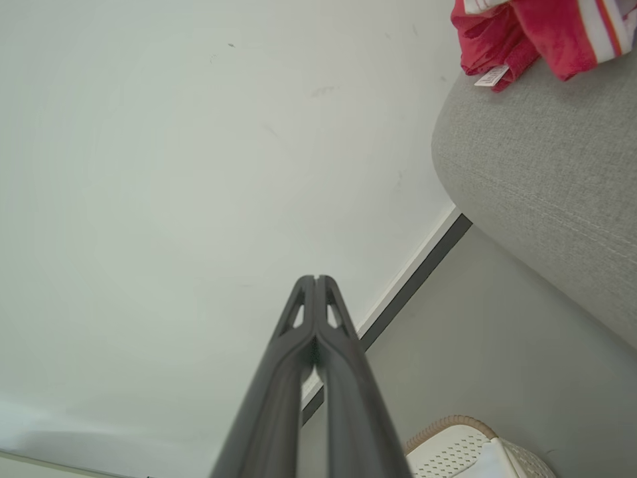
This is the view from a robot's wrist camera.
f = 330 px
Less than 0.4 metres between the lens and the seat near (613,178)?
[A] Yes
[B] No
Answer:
A
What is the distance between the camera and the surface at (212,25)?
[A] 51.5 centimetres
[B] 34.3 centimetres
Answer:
A
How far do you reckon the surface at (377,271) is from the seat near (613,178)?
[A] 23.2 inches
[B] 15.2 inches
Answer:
A
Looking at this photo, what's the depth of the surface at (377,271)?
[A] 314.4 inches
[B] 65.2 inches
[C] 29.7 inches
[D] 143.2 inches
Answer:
C
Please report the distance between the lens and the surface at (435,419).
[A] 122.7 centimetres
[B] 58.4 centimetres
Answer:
B
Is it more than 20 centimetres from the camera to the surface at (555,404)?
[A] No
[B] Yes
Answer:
B
